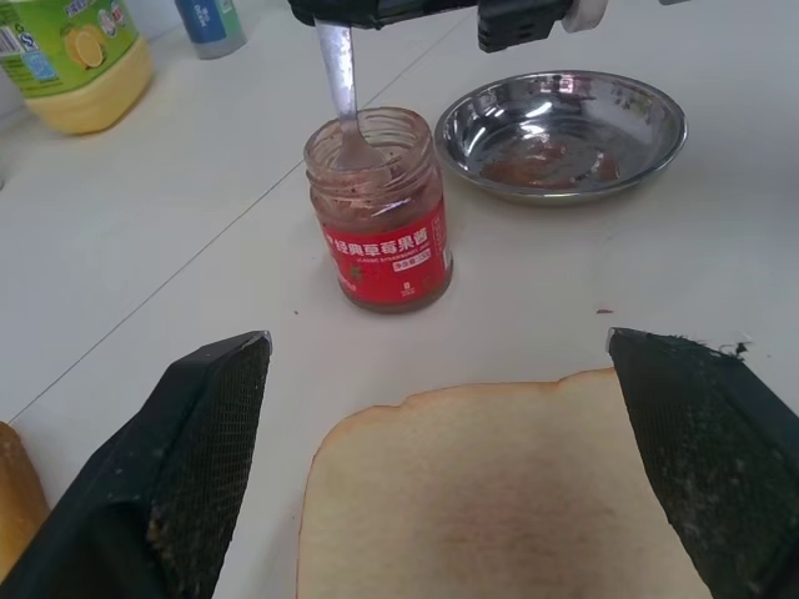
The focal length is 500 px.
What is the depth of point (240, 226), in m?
0.306
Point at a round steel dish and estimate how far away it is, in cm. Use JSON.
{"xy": [562, 125], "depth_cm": 31.6}
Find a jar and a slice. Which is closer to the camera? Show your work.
Jar: pixel (381, 212), depth ~ 19.1 cm
Slice: pixel (499, 501), depth ~ 15.6 cm
Compare the depths: 15.6 < 19.1
Closer to the camera: slice
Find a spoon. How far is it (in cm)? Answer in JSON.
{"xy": [340, 87], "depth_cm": 20.2}
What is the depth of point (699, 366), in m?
0.074
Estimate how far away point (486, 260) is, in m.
0.250
